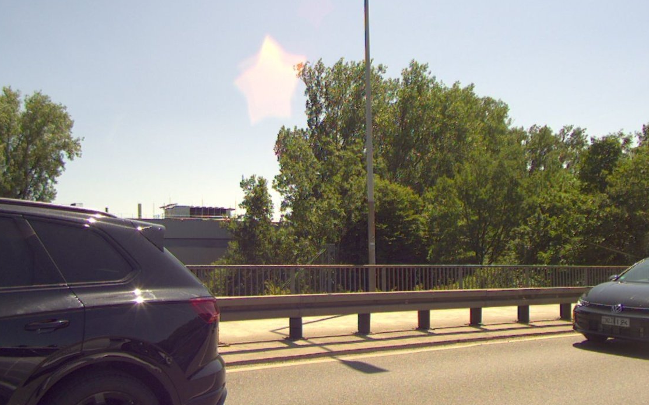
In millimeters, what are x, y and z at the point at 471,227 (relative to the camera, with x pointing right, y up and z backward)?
(10868, -1897, -45021)

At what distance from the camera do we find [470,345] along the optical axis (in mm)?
8731

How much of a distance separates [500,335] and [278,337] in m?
3.90

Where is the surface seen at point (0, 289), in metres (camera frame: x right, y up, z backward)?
(-1.66, -0.42, -2.74)

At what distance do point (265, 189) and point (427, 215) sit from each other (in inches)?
499

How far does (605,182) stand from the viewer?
111 feet

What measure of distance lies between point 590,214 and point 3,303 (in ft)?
102

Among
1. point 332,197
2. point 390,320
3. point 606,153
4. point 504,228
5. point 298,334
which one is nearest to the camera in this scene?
point 298,334

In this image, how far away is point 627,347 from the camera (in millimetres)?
9088

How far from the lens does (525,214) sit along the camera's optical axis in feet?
133

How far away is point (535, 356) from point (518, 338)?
1421mm

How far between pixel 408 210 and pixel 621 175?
26.8 metres

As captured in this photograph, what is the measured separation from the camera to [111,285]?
10.4ft

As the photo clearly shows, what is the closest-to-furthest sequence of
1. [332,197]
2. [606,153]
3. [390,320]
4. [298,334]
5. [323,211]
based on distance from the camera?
1. [298,334]
2. [390,320]
3. [606,153]
4. [332,197]
5. [323,211]

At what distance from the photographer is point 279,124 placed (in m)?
75.8

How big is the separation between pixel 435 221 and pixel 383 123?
22.2 metres

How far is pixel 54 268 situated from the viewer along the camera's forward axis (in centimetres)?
423

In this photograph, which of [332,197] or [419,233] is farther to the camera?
[419,233]

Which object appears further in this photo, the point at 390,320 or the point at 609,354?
the point at 390,320

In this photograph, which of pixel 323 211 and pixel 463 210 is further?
pixel 323 211

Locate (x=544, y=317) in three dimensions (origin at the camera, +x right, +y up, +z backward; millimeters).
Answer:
(4169, -2154, -11561)

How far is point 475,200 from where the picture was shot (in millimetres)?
48113

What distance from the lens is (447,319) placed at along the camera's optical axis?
35.4 ft
